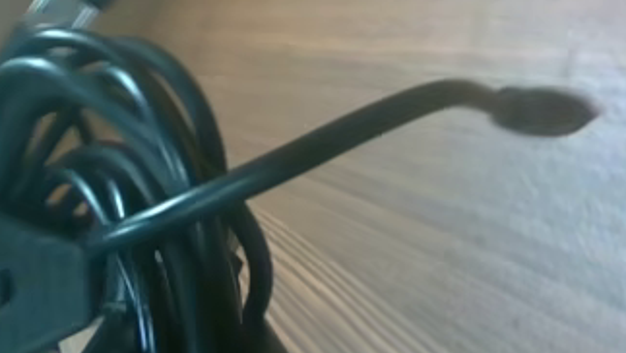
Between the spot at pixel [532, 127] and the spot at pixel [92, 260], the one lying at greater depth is the spot at pixel [532, 127].
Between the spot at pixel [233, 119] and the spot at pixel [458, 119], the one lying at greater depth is the spot at pixel [233, 119].
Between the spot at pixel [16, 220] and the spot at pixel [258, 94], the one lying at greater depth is the spot at pixel [258, 94].
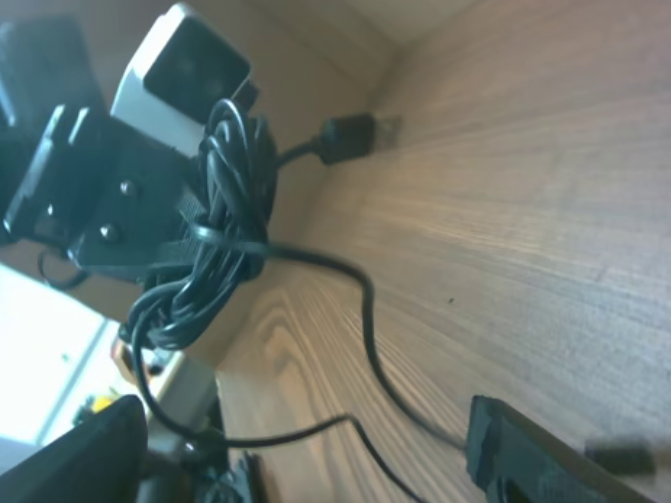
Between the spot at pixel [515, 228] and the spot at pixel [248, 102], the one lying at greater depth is the spot at pixel [515, 228].
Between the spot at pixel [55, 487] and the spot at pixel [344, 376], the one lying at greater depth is the spot at pixel [344, 376].
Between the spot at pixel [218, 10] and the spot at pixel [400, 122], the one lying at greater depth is the spot at pixel [218, 10].
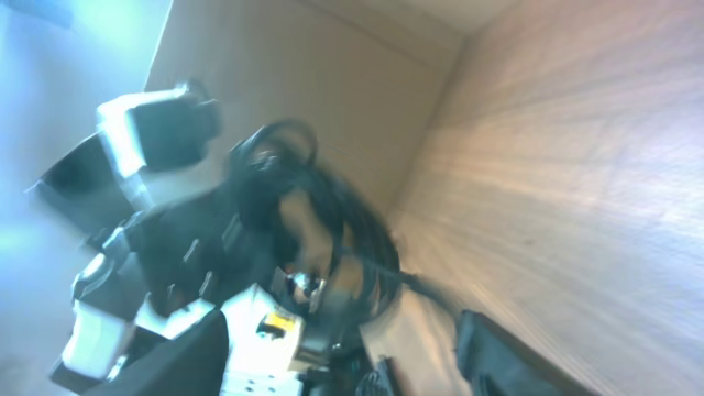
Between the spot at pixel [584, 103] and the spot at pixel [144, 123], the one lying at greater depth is the spot at pixel [584, 103].
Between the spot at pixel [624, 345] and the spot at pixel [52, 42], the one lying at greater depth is the spot at pixel [52, 42].
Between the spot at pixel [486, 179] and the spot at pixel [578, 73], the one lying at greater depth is the spot at pixel [486, 179].
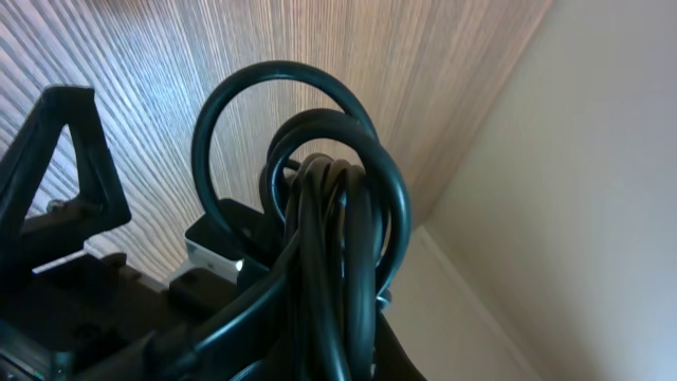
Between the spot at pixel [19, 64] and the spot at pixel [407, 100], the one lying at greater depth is the spot at pixel [407, 100].
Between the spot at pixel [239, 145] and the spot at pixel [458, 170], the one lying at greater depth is the spot at pixel [458, 170].
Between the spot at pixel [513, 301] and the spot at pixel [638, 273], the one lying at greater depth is the spot at pixel [513, 301].
